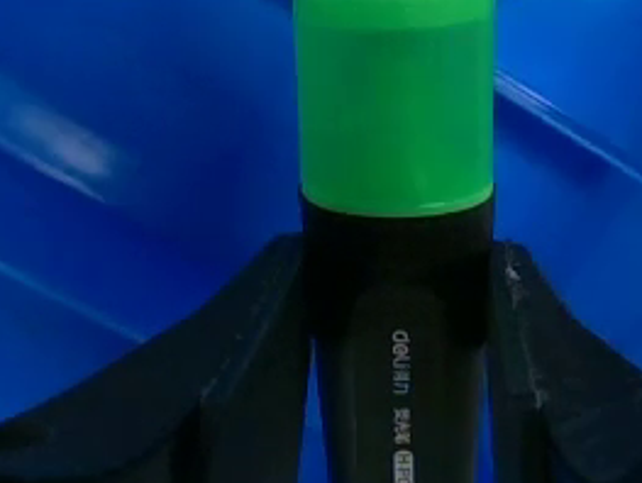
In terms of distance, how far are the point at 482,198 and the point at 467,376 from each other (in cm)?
2.9

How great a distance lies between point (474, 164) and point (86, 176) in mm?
151

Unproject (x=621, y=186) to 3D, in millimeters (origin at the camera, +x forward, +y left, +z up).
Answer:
(240, -78, 14)

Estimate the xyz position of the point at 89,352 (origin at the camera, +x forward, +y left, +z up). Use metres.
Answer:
(0.270, 0.061, -0.029)

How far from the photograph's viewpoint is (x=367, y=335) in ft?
0.448

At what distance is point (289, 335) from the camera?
12.2cm

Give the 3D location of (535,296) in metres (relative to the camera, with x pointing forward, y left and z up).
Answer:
(0.115, -0.026, -0.007)

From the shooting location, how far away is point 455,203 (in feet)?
0.413

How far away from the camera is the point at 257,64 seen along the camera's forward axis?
0.804ft

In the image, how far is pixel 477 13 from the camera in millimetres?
115

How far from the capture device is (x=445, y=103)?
118mm

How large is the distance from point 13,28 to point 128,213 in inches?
2.13

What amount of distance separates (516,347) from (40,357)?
0.197m

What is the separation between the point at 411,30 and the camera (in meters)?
0.112

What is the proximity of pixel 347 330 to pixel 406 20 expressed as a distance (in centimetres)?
4.7

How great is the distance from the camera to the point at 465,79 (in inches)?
4.64

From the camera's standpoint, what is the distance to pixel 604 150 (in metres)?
0.219

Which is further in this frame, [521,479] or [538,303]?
[538,303]
